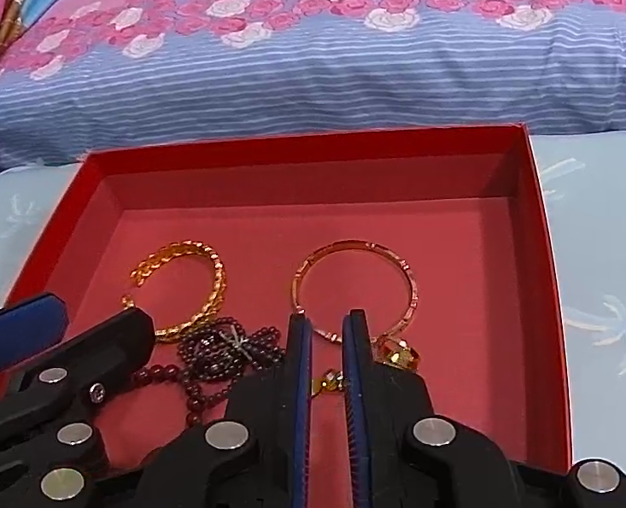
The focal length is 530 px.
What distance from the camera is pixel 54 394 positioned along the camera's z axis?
10.0cm

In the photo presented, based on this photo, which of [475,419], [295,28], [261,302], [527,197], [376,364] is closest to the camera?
[376,364]

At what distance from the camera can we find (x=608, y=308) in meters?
0.210

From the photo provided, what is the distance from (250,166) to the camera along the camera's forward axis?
0.900 ft

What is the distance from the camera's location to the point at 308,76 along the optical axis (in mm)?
332

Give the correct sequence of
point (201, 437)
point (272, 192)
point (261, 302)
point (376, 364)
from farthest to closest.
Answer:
point (272, 192) > point (261, 302) > point (376, 364) > point (201, 437)

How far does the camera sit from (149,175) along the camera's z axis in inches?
11.46

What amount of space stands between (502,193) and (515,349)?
0.088m

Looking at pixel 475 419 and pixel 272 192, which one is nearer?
pixel 475 419

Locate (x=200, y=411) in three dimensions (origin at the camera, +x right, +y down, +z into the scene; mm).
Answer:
(-50, 71, 225)

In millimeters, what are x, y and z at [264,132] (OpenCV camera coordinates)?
(-34, -85, 365)

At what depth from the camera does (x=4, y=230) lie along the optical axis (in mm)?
344

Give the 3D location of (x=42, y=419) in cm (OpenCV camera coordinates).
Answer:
(-5.5, 3.5, 9.5)

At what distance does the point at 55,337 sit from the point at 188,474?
119mm

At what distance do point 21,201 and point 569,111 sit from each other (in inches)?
15.45

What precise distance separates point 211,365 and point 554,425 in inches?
5.83

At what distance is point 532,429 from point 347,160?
0.504 feet

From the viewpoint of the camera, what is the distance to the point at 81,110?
1.272 feet

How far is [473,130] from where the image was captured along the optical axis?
233 mm

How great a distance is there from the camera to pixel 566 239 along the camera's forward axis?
0.779 ft

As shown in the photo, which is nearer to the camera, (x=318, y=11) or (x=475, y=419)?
(x=475, y=419)

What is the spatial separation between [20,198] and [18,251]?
0.201 feet

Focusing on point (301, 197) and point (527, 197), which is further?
point (301, 197)
